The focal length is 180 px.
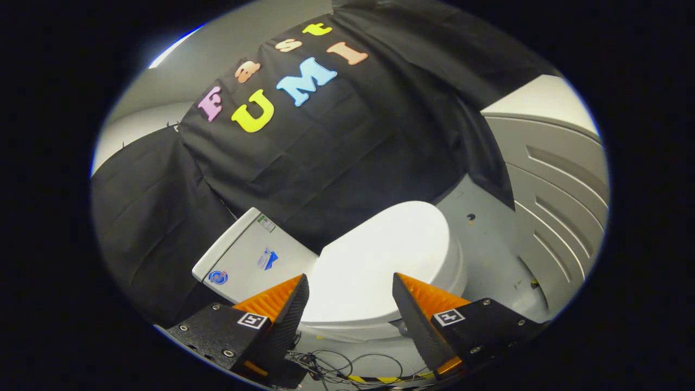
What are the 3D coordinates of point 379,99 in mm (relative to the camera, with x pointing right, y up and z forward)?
(164, 729, 913)

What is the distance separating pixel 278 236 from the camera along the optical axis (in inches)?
21.37

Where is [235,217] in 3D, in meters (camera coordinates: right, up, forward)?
(-0.842, -0.122, 1.081)

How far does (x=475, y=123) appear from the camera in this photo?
697 millimetres

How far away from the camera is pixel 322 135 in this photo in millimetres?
1006

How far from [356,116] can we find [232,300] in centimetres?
114.5

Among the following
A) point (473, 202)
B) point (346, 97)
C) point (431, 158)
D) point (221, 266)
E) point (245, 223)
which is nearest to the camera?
point (221, 266)

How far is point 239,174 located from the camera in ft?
3.391

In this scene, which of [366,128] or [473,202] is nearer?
[473,202]

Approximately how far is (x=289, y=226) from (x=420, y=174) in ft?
3.187

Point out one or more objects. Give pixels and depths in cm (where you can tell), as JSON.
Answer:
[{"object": "grey ribbed panel", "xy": [559, 195]}, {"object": "white tank", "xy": [247, 255], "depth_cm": 41.7}]

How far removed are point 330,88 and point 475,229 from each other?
120.2 centimetres

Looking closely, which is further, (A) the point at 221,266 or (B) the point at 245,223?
(B) the point at 245,223

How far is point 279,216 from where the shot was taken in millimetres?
1152

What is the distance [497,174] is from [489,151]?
14.5cm

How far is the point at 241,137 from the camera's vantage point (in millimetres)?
992

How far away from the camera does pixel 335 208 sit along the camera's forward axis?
1.157m

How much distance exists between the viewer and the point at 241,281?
13.93 inches
